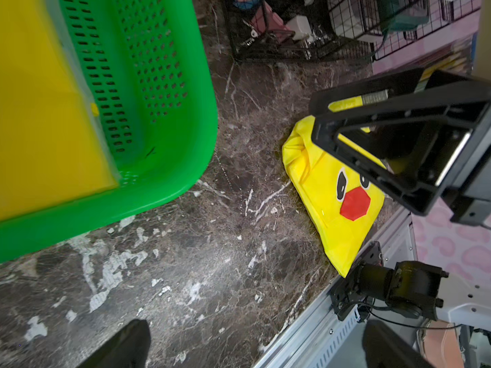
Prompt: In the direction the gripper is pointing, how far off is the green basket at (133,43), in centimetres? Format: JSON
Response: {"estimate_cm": 19.0}

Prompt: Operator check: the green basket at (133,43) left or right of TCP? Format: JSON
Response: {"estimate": "left"}

